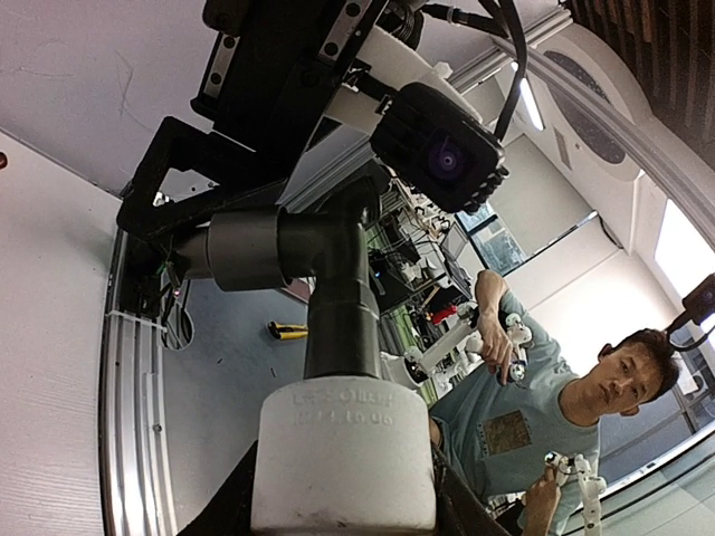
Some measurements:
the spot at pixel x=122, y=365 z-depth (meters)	0.5
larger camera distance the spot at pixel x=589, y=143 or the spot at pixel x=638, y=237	spot at pixel x=638, y=237
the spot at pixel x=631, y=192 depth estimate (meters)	3.1
